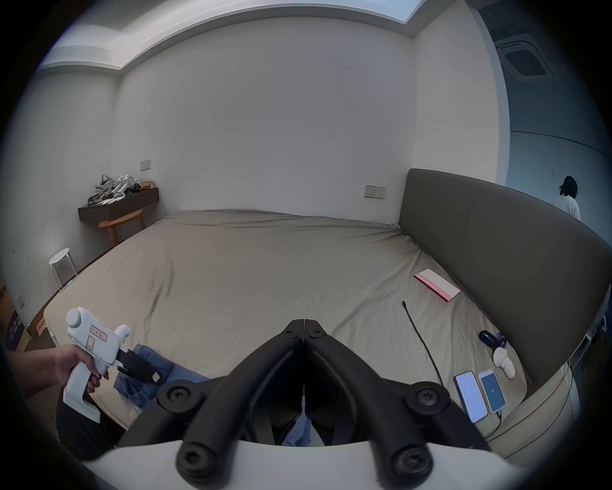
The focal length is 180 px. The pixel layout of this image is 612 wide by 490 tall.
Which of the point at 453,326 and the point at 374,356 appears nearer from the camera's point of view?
the point at 374,356

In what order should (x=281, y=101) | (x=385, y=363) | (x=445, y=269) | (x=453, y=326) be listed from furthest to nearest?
(x=281, y=101), (x=445, y=269), (x=453, y=326), (x=385, y=363)

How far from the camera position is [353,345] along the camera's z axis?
42.2 centimetres

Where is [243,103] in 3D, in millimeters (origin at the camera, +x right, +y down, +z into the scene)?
(-484, -1090, 1059)

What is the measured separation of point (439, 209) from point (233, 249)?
1.157 m

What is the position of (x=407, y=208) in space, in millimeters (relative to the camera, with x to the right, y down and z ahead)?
(774, -283, 1219)

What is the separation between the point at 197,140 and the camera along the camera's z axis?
1172 mm

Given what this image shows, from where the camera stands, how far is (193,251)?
794 mm

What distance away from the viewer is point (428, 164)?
994 millimetres

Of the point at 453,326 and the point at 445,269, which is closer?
the point at 453,326

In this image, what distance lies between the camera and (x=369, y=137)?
3.790ft

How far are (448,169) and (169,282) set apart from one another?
1543mm

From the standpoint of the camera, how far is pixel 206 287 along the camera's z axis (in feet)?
1.905

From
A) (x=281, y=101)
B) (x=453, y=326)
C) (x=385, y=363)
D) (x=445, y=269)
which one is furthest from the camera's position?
(x=281, y=101)

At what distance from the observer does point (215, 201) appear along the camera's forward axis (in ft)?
4.596

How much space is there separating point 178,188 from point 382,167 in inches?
69.56

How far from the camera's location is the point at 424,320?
0.493 m

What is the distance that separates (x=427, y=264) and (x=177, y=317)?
1137 mm

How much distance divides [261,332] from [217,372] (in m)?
0.161

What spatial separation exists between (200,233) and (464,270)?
1.466m

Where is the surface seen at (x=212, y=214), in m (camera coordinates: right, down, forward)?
(-0.762, -0.253, 1.326)

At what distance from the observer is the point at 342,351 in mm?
73

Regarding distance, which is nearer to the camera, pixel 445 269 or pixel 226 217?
pixel 445 269
